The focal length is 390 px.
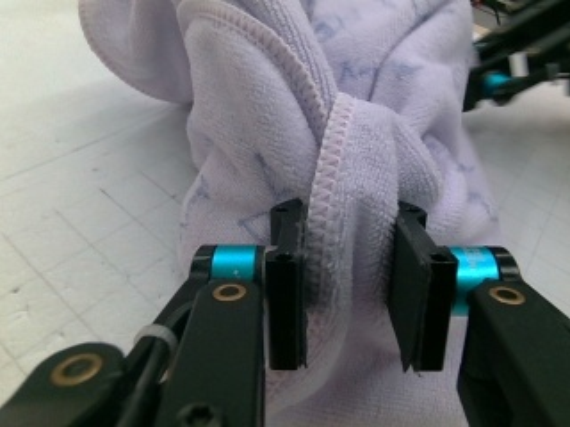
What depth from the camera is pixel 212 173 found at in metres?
0.130

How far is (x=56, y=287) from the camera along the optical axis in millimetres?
141

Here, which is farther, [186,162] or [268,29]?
[186,162]

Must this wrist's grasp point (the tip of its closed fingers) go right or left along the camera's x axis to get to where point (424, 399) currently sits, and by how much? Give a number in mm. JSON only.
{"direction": "right", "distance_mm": 24}

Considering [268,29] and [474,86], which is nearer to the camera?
[268,29]

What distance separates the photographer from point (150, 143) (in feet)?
0.666

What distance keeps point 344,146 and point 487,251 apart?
0.039 meters

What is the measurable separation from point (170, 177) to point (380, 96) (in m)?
0.104

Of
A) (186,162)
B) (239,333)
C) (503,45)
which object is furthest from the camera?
(503,45)

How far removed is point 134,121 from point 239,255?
0.525 feet

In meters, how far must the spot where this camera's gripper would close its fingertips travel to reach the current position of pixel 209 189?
0.048

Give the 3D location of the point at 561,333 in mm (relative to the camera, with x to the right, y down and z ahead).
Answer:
(43, 19, 58)

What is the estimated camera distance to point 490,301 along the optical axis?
6.6cm

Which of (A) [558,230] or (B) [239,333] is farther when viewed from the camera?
(A) [558,230]

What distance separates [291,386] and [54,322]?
0.287 feet

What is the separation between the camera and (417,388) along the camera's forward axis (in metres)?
0.111

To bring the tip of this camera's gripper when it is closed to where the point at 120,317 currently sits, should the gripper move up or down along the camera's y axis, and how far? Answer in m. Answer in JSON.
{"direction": "down", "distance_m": 0.028}

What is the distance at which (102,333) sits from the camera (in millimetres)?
131

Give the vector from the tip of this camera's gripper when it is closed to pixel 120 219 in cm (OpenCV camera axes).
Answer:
(-8.5, -0.5, 5.2)

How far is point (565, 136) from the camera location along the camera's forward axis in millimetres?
269

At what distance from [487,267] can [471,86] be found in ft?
0.603

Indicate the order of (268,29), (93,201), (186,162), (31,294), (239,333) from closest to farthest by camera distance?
1. (239,333)
2. (268,29)
3. (31,294)
4. (93,201)
5. (186,162)

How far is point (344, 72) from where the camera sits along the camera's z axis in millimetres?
145

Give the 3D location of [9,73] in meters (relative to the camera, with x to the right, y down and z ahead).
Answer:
(-0.158, -0.081, 0.231)

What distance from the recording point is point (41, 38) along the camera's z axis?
265 millimetres

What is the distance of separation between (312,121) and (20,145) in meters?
0.162

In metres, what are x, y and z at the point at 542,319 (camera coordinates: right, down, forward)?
(0.043, 0.018, 0.061)
